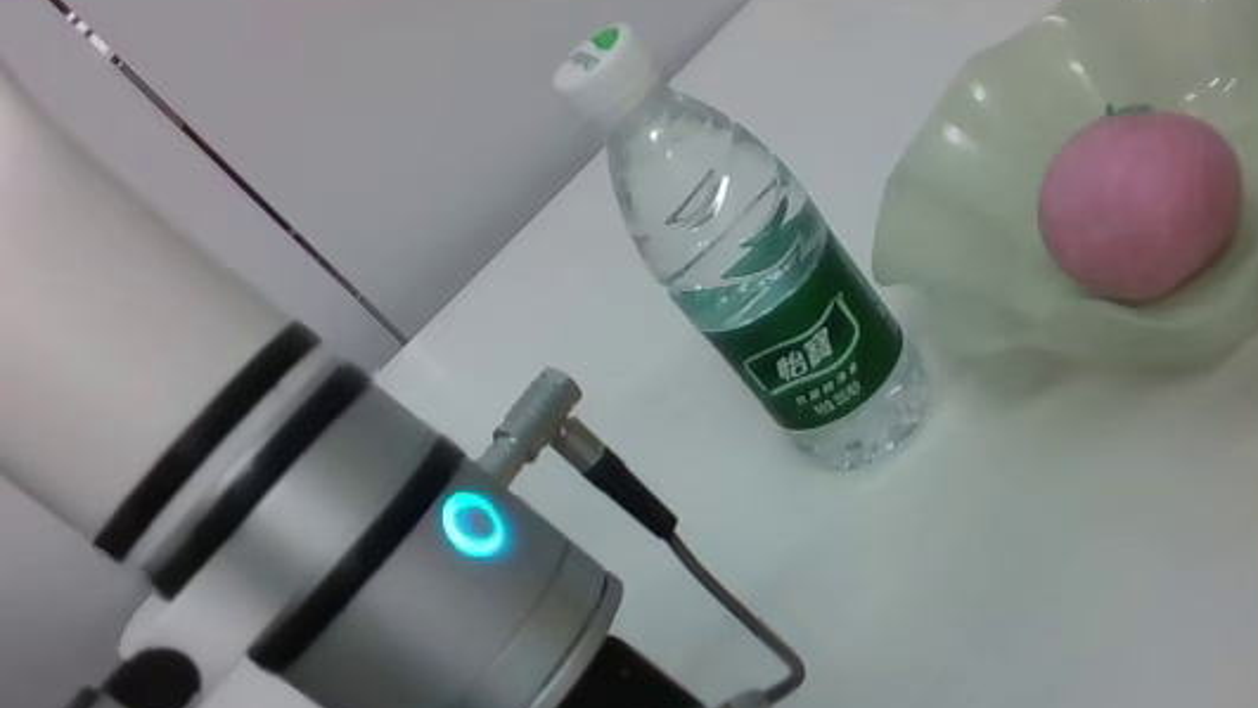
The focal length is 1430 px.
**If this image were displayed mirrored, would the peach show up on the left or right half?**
Left

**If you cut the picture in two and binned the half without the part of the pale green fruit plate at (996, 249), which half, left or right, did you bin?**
Left

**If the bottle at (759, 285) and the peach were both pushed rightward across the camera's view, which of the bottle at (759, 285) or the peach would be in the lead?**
The peach

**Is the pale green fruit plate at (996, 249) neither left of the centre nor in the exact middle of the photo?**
Yes

